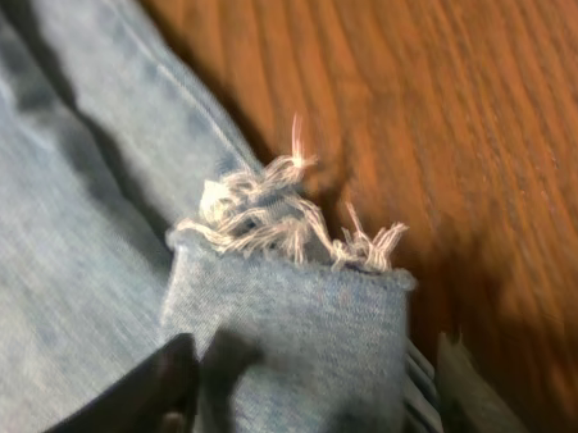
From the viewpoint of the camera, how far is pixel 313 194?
13.7 centimetres

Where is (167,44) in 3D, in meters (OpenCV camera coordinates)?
(-0.046, -0.066, 0.161)

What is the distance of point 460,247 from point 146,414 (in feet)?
0.310

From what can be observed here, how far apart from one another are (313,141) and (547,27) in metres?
0.082

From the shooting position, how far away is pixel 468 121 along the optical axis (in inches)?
4.98

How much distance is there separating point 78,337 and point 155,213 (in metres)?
0.052

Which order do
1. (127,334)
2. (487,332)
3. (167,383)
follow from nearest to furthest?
(167,383) → (487,332) → (127,334)

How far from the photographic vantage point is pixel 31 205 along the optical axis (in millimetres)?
165

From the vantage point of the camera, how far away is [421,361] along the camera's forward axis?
0.117 m

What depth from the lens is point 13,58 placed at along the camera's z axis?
172 mm

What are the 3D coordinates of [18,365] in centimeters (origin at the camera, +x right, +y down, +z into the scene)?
(-9.9, 5.5, 15.8)

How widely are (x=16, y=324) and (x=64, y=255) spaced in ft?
0.108

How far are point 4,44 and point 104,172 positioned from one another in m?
0.073

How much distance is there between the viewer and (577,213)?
0.376ft

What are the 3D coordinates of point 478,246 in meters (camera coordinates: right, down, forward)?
(0.057, 0.009, 0.121)

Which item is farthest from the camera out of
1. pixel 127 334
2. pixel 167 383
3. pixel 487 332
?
pixel 127 334

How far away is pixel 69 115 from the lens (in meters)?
0.167

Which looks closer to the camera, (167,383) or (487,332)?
(167,383)

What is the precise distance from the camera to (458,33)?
0.431ft

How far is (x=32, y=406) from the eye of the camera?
0.504 ft

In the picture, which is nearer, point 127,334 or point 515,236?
point 515,236

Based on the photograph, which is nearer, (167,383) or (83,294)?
(167,383)

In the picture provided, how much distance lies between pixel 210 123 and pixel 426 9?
0.083 m
